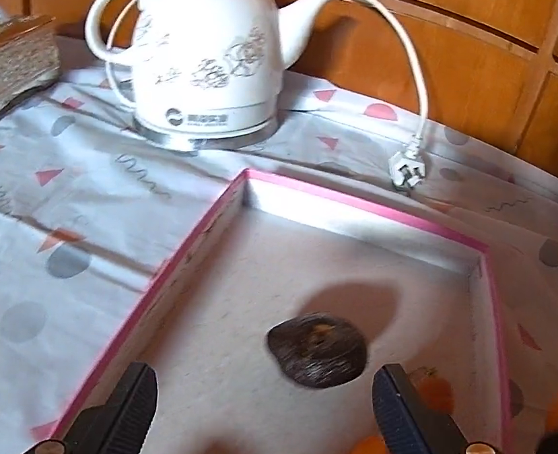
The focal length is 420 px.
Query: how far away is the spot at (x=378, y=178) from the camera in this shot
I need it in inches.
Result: Maybe 15.0 inches.
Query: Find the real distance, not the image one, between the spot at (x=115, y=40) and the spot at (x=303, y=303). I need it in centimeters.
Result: Best guess: 47.7 centimeters.
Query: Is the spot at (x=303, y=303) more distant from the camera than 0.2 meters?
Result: Yes.
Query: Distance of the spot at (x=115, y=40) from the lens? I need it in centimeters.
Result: 51.0 centimeters or so.
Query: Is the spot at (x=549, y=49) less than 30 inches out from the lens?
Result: Yes.
